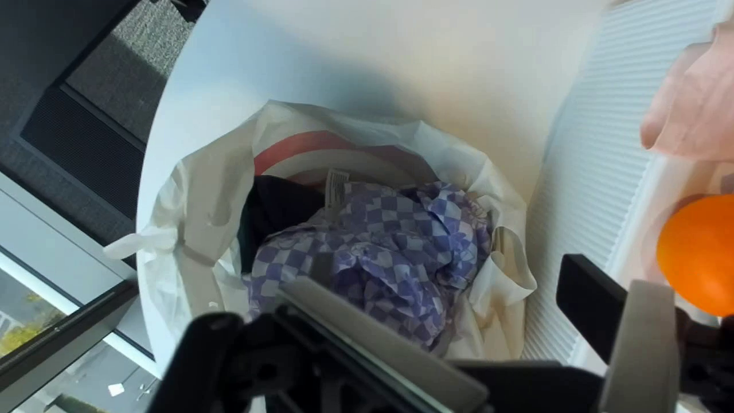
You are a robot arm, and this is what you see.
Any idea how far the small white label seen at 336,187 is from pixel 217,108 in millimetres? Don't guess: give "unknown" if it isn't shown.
155 mm.
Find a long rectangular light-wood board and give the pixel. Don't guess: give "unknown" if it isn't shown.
unknown
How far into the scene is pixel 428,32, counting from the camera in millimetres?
419 mm.
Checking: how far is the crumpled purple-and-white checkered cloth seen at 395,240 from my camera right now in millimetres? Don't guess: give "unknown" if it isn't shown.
372 mm.
